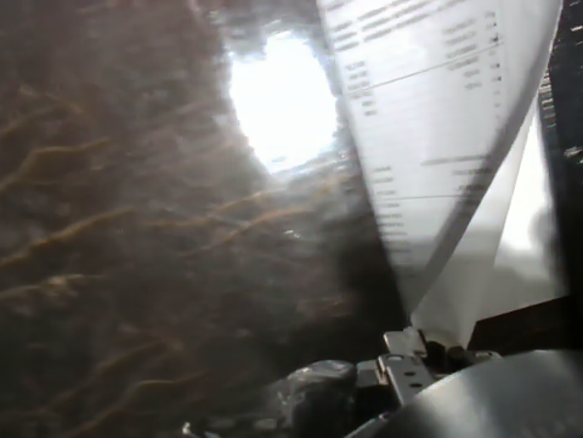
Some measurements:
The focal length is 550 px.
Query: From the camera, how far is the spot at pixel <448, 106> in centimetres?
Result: 30.9
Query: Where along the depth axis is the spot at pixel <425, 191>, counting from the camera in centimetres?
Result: 31.4
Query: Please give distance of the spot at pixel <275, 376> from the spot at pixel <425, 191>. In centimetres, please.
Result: 14.3
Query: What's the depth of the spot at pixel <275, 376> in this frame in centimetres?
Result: 33.6
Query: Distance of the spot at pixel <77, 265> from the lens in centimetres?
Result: 33.6
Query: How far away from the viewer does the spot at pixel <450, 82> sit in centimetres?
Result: 30.8
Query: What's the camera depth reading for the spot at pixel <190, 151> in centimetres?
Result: 32.6
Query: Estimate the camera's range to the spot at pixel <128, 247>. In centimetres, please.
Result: 33.3
